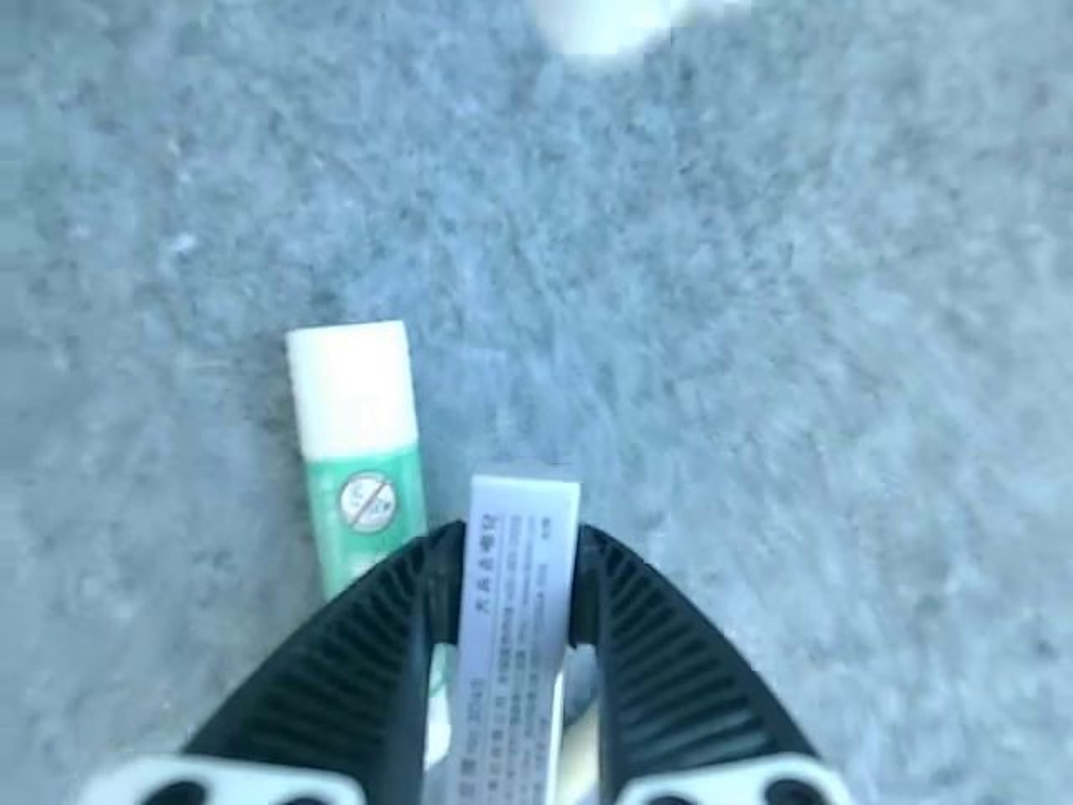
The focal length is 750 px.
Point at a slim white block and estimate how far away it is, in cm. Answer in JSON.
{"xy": [520, 656], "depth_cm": 11.5}
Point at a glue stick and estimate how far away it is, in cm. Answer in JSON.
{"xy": [356, 445], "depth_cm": 12.6}
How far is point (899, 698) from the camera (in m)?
0.153
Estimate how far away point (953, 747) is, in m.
0.155
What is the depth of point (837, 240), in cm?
13.9
